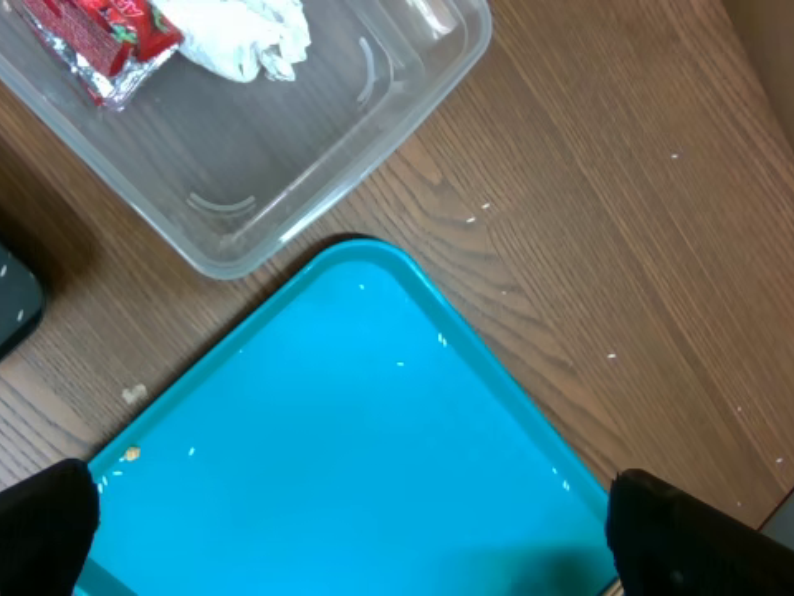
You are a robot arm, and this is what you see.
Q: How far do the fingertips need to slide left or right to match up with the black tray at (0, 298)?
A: 0.198 m left
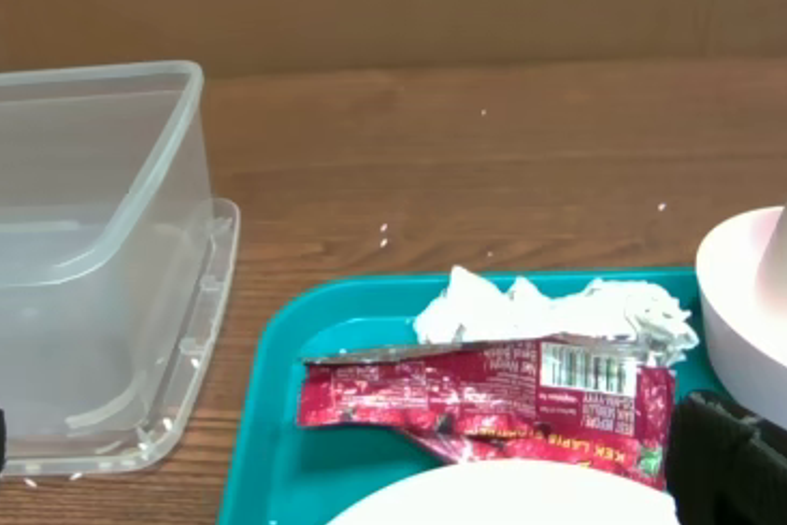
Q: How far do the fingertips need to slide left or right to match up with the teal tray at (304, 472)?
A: 0.013 m left
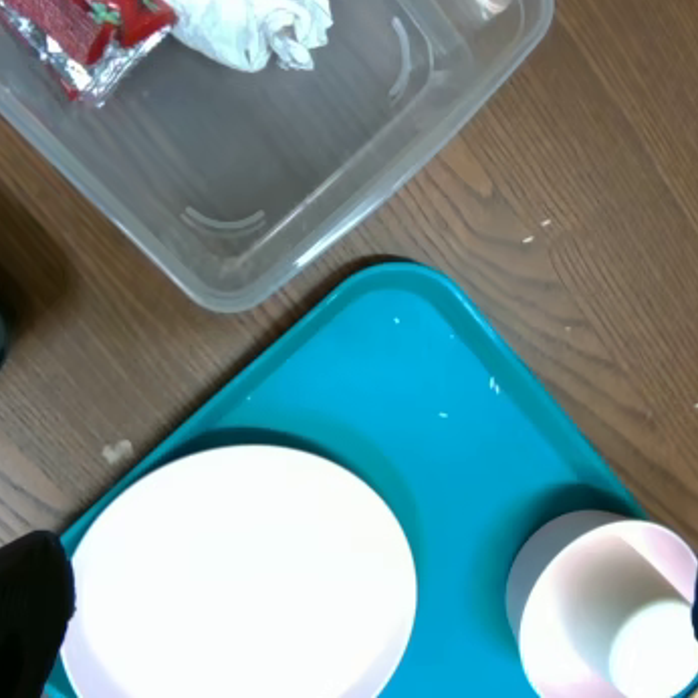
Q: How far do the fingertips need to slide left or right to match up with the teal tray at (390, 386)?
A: 0.003 m right
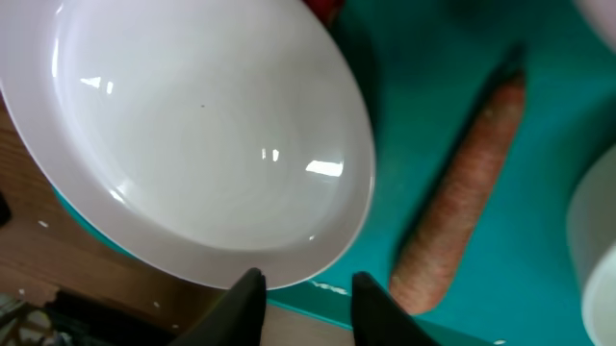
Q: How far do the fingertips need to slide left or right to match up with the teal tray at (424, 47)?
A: 0.045 m right
